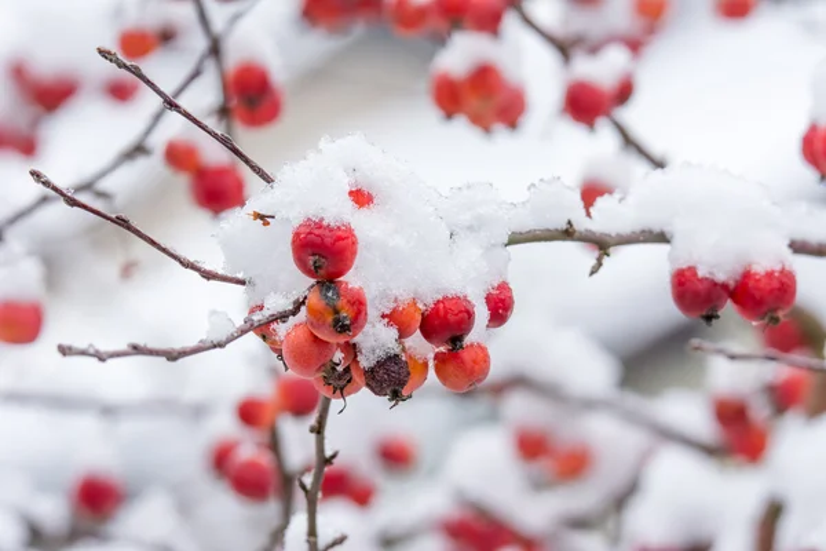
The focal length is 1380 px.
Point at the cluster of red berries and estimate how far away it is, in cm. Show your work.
Position in the image: (742, 294)
Edges: (672, 294), (796, 295)
Size in pixels = √((796 - 672)² + (295 - 294)²) = 124 px
Actual size ≈ 2.4 cm
Distance from the camera = focal length × actual size / size in pixels = 1380 × 2.4 / 124 = 26.7 cm
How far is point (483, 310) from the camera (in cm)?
24.9
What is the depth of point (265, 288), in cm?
24.4
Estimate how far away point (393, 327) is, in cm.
23.7
